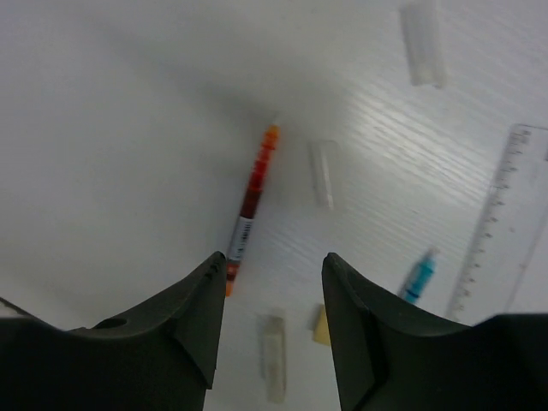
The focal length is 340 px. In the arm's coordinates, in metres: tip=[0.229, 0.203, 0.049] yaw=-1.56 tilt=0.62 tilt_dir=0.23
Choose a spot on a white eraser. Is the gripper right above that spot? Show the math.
White eraser: at (417, 14)
Spot straight below the gripper: (289, 221)
Offset right in the picture ≈ 0.066 m
Offset up in the picture ≈ 0.113 m
Picture right, in the arm's axes = (cos(yaw), sin(yaw)) = (cos(-1.56), sin(-1.56)) = (0.011, -1.000)
Picture up, in the arm's axes = (-sin(yaw), cos(yaw)) = (1.000, 0.011)
Move = offset right × picture right + offset up × picture up = 0.066 × (0.011, -1.000) + 0.113 × (1.000, 0.011) = (0.114, -0.065) m
Target = tip + move = (0.229, 0.203) + (0.114, -0.065) = (0.343, 0.138) m
Length of the move = √(0.114² + (-0.065)²) = 0.131 m
Lined up (within 0.02 m)? 0.131 ≥ 0.02, so no
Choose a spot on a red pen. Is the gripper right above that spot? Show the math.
Red pen: at (241, 235)
Spot straight below the gripper: (289, 221)
Offset right in the picture ≈ -0.029 m
Offset up in the picture ≈ -0.009 m
Picture right, in the arm's axes = (cos(yaw), sin(yaw)) = (cos(-1.56), sin(-1.56)) = (0.011, -1.000)
Picture up, in the arm's axes = (-sin(yaw), cos(yaw)) = (1.000, 0.011)
Move = offset right × picture right + offset up × picture up = -0.029 × (0.011, -1.000) + (-0.009) × (1.000, 0.011) = (-0.009, 0.029) m
Target = tip + move = (0.229, 0.203) + (-0.009, 0.029) = (0.220, 0.232) m
Length of the move = √((-0.009)² + 0.029²) = 0.030 m
Lined up (within 0.02 m)? 0.030 ≥ 0.02, so no
